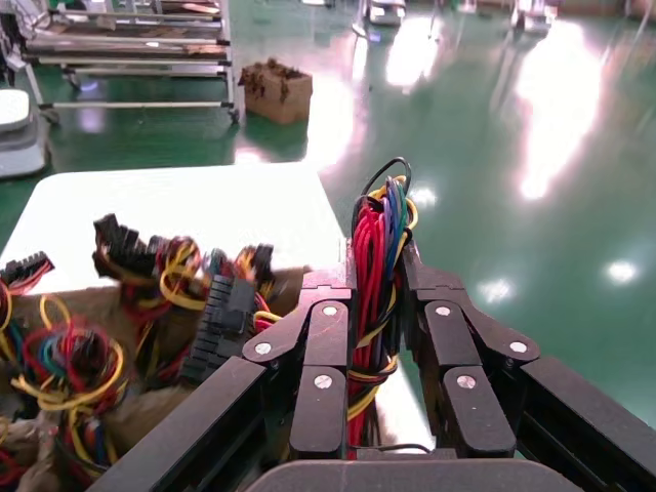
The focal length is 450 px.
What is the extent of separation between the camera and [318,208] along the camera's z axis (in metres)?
0.930

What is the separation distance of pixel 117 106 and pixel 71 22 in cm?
70.2

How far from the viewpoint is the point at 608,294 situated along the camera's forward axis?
1804 millimetres

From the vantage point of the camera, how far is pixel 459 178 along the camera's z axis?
2.487m

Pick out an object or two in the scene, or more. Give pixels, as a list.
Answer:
- wires (372, 267)

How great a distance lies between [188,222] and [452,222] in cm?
154.1

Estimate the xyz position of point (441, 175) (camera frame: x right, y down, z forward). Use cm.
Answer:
(64.0, -39.6, 249.9)

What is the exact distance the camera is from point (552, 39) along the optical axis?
565.0 cm

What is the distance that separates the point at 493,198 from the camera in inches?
92.46

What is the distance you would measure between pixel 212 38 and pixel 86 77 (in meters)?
1.230

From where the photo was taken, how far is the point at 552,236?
2.110 m

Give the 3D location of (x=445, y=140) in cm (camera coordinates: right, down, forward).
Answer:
(77.0, -68.7, 289.8)

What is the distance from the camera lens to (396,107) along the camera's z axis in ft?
10.837

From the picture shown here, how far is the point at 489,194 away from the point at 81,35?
8.085 feet

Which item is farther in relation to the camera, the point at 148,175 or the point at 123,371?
the point at 148,175

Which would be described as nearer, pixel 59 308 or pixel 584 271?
pixel 59 308

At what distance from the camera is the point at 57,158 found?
7.777 feet

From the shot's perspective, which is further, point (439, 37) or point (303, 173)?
point (439, 37)
